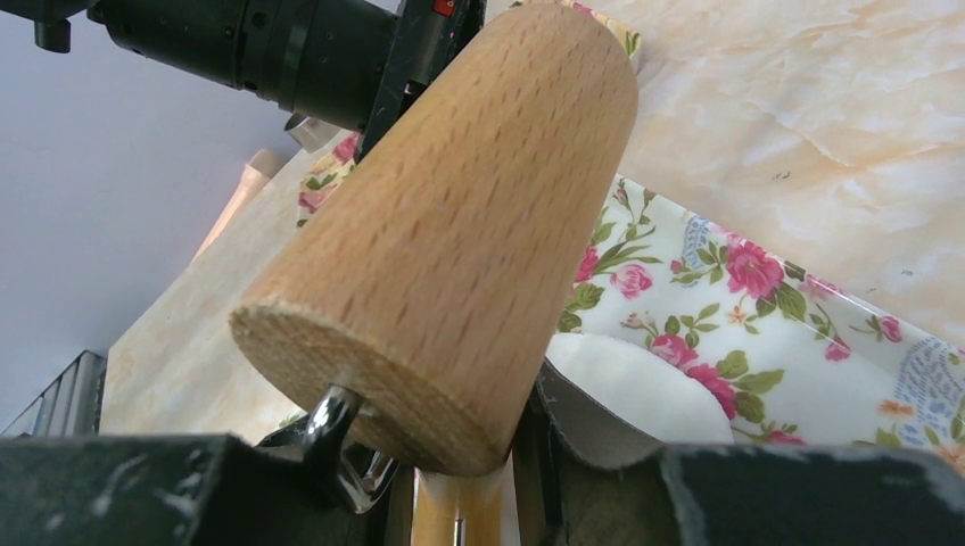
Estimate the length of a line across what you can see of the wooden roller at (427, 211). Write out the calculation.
Physical span ≈ 4.8 cm
Edge pixels: (346, 180), (576, 270)
Span in pixels = √((576 − 346)² + (270 − 180)²) = 247 px
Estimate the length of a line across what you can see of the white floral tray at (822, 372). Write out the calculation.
Physical span ≈ 5.8 cm
Edge pixels: (735, 432), (814, 278)
Span in pixels = √((814 − 735)² + (432 − 278)²) = 173 px
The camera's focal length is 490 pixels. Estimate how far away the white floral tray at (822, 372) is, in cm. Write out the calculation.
Distance from the camera = focal length × physical span / span in pixels = 490 × 5.8 / 173 = 16.4 cm
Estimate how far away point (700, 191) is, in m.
0.230
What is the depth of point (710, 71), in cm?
27.7
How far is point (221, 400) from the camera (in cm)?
36.4
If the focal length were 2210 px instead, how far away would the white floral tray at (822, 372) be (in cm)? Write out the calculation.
Distance from the camera = focal length × physical span / span in pixels = 2210 × 5.8 / 173 = 74.1 cm
